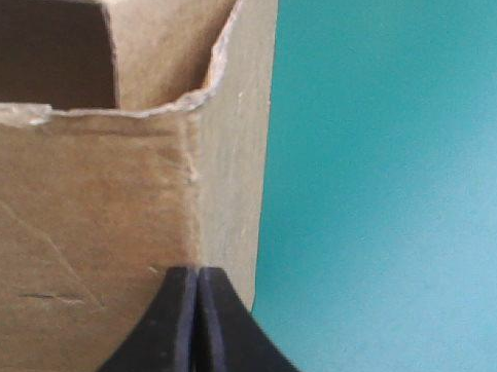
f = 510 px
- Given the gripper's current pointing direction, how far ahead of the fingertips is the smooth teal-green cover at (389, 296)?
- 12.4 cm.
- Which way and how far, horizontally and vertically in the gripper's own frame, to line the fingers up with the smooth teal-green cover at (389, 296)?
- Right by 10.2 cm, down by 8.3 cm.
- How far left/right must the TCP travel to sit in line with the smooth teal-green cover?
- Right by 10.2 cm.
